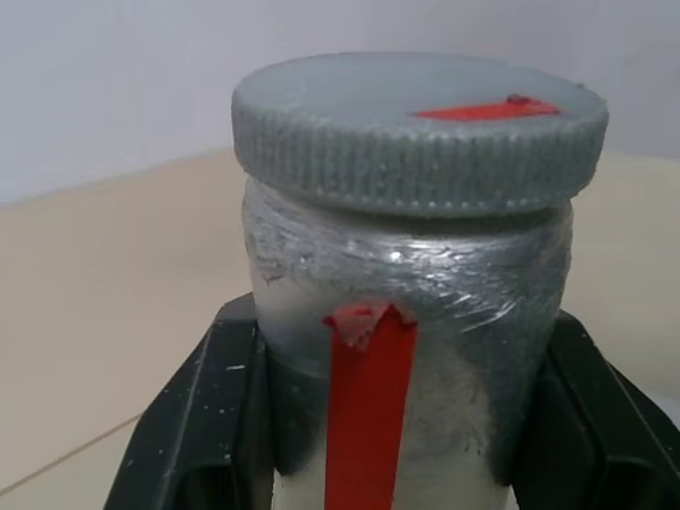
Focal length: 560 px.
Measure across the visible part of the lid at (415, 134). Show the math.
True span ≈ 4.1 cm
Endpoints: (233, 123), (601, 146)
Span in pixels = √((601 - 233)² + (146 - 123)²) = 369 px
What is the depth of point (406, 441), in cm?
6.7
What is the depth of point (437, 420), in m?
0.066
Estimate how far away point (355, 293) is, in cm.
6.0
